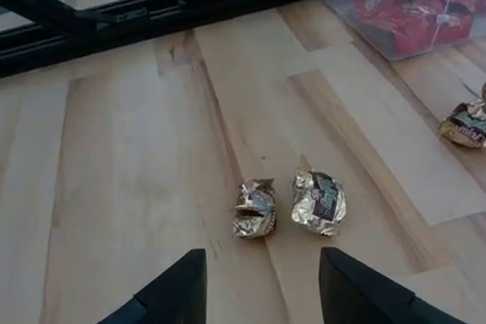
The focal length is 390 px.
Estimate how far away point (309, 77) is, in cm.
32.9
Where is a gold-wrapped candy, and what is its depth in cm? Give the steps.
Position in the image: (254, 221)
Endpoints: (254, 180), (254, 237)
Span in pixels = 237 - 180 = 57 px
True span ≈ 3.5 cm
Depth = focal length * true span / span in pixels = 390 * 3.5 / 57 = 23.9 cm
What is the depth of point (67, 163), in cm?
30.7
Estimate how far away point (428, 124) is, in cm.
27.1
